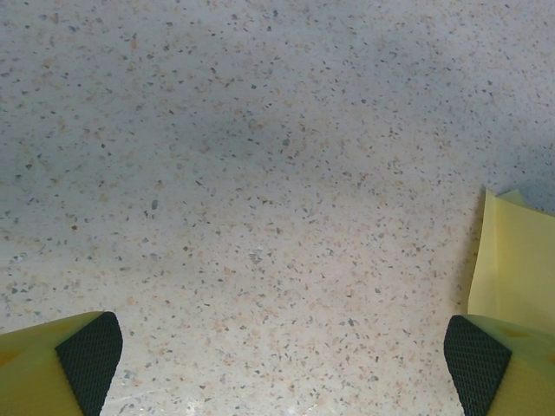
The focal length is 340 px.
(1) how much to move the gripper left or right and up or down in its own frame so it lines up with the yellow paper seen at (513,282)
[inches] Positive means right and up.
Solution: (6.4, -3.2)
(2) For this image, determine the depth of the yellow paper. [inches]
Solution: 9.3
